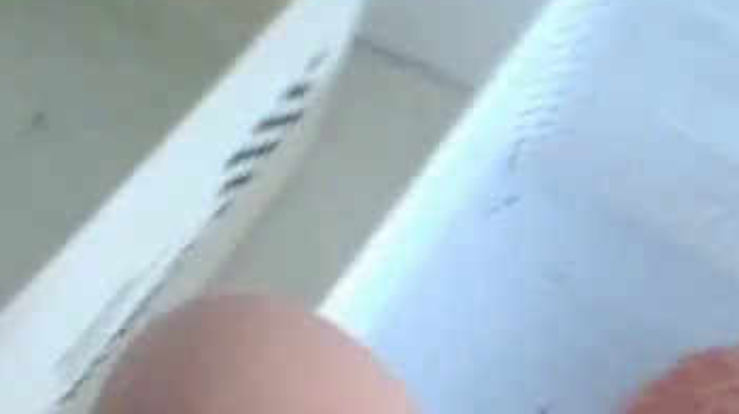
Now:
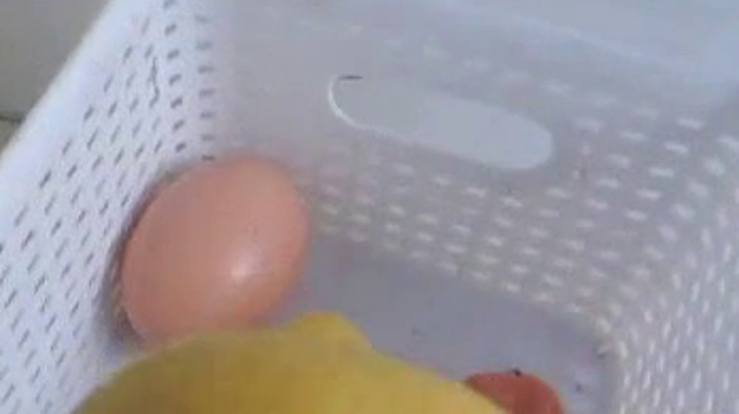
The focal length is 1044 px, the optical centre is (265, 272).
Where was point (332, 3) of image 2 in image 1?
[698, 41]
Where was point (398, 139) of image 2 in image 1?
[710, 148]
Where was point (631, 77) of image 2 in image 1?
out of view
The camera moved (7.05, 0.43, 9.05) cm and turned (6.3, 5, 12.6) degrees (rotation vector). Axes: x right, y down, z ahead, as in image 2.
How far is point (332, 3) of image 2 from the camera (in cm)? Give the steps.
Same point in image 1: (698, 41)
Lens distortion: small
With the camera's turn undone = (698, 41) rotated by (-6.3, -5, -12.6) degrees = (542, 89)
Disparity in x = 542 - 332 = 210 px
Pixels from centre = 542 - 265 = 277 px
Depth = (focal length · move right - pixels from centre · move ahead) / disparity = (1044 · 7.05 - 277 · 9.05) / 210 = (7360.2 - 2506.85) / 210 = 4853.35 / 210 = 23.1 cm
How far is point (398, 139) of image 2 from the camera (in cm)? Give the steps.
Same point in image 1: (710, 148)
Lens distortion: small
With the camera's turn undone = (710, 148) rotated by (-6.3, -5, -12.6) degrees = (579, 184)
Disparity in x = 579 - 398 = 181 px
Pixels from centre = 579 - 265 = 314 px
Depth = (focal length · move right - pixels from centre · move ahead) / disparity = (1044 · 7.05 - 314 · 9.05) / 181 = (7360.2 - 2841.7) / 181 = 4518.5 / 181 = 25.0 cm
